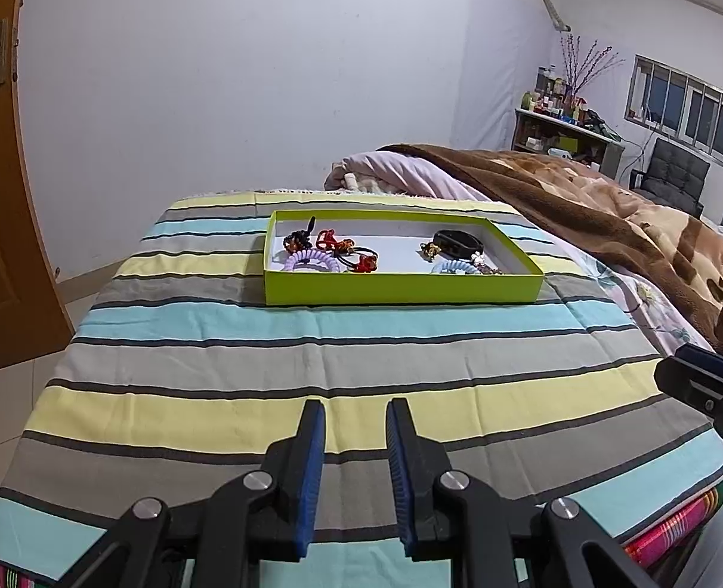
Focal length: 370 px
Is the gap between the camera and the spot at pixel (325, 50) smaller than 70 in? yes
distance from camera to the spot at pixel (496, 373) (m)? 0.271 m
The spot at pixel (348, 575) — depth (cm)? 13.7 cm
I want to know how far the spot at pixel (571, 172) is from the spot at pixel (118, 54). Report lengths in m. 1.747 m
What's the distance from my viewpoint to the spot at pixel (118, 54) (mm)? 817 mm
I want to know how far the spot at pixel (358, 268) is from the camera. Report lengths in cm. 36.1 cm
